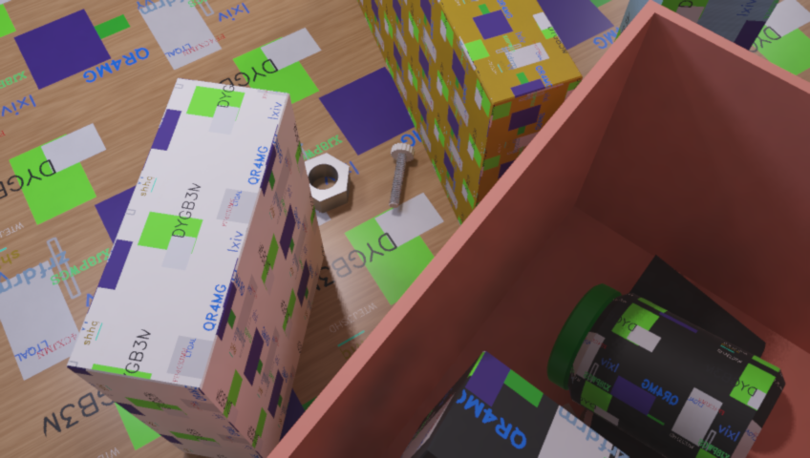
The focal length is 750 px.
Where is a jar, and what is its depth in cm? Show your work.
Location: (662, 377)
Edge pixels: (632, 436), (690, 323)
Size in pixels = sqrt((690 - 632)**2 + (436 - 323)**2) = 127 px
Physical size ~ 7.4 cm
Distance from the camera = focal length * physical size / size in pixels = 750 * 7.4 / 127 = 43.7 cm
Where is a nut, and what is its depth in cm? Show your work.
Location: (332, 171)
Edge pixels: (324, 154), (336, 206)
Size in pixels = sqrt((336 - 324)**2 + (206 - 154)**2) = 53 px
Physical size ~ 4.4 cm
Distance from the camera = focal length * physical size / size in pixels = 750 * 4.4 / 53 = 62.3 cm
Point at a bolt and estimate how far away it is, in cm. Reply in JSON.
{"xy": [401, 158], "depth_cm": 60.8}
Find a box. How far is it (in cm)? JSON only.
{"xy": [209, 276], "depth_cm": 35.4}
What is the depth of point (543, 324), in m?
0.553
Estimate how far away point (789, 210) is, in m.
0.450
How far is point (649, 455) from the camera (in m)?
0.474
